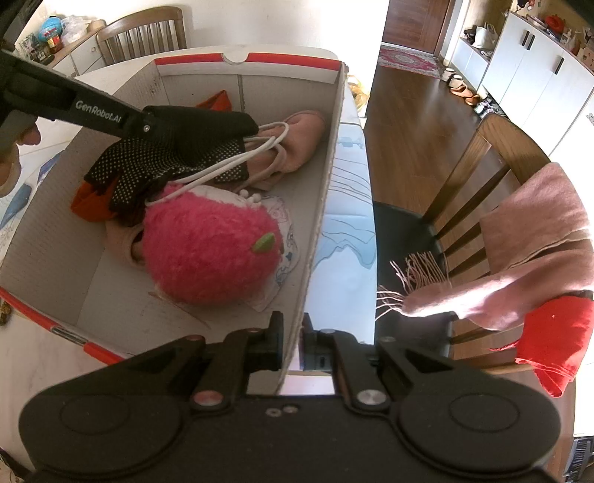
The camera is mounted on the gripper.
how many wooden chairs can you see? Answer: two wooden chairs
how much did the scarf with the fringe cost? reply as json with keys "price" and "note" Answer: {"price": null, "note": "can't tell the price of the scarf from the photo"}
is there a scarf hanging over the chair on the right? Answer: yes, a pinkish scarf with a fringe is draped over it.
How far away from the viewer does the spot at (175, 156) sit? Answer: about 7.9 inches
